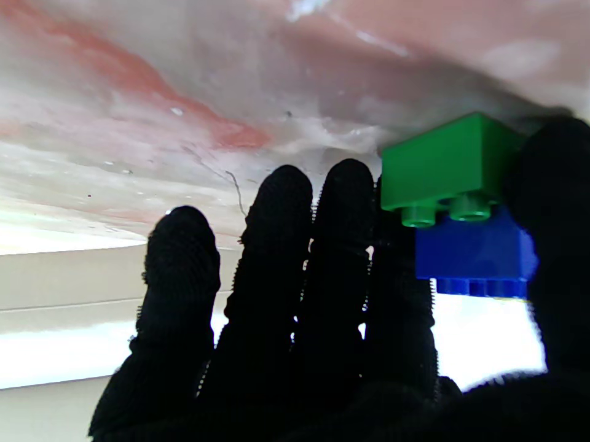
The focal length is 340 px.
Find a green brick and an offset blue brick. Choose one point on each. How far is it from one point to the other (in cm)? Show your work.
Green brick: at (443, 167), depth ≈ 8.4 cm
Offset blue brick: at (475, 255), depth ≈ 9.2 cm
Difference across the image ≈ 2.6 cm
Depth difference = 9.2 − 8.4 = 0.8 cm
Total distance = √(difference across the image² + depth difference²) = √(2.6² + 0.8²) = 2.7 cm
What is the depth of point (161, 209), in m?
0.21
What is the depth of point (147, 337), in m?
0.09
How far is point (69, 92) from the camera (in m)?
0.09
